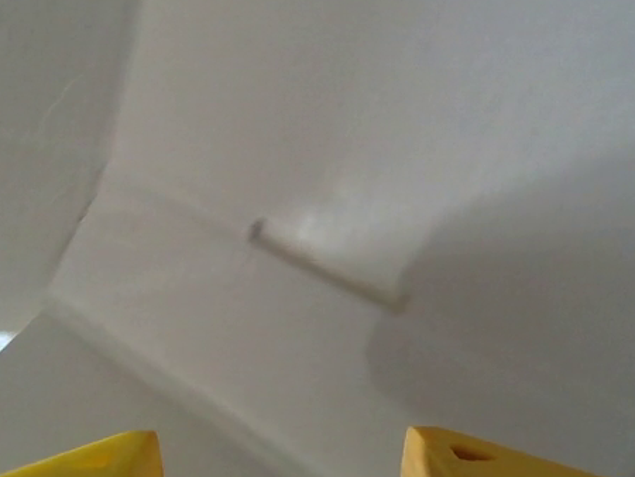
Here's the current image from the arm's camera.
Tell me whether the spot at pixel (383, 164) is closer to the camera than the spot at pixel (120, 213).
Yes.
the depth at the spot at pixel (469, 467)?
Around 7.6 centimeters.
Depth of the spot at pixel (601, 131) from the viewer?
I'd estimate 10.1 centimeters.
